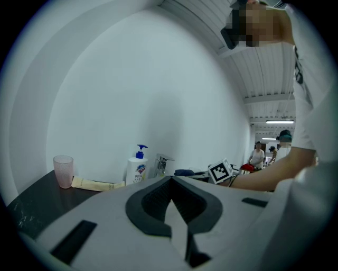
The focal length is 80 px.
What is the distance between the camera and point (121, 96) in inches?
12.25

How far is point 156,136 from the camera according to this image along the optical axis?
1.365 ft

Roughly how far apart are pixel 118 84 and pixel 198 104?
1.832 feet

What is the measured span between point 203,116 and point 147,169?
0.584 m

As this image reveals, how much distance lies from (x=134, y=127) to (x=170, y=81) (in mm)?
365

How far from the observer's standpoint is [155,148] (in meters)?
0.417

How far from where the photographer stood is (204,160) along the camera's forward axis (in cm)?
67.7

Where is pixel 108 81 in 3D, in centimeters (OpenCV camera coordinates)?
(-28.1, -24.8, 27.1)

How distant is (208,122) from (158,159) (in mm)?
581

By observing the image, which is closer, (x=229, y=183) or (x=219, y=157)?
(x=229, y=183)

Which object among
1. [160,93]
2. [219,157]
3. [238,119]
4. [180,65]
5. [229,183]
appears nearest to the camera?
[229,183]

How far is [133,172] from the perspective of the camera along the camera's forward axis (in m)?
0.271

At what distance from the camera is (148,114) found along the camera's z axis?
15.20 inches

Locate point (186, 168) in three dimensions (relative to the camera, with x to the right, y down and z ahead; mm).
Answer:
(123, 242, 547)

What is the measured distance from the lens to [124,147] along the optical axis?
331 millimetres

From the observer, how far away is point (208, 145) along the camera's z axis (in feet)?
2.286

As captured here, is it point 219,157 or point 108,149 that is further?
point 219,157

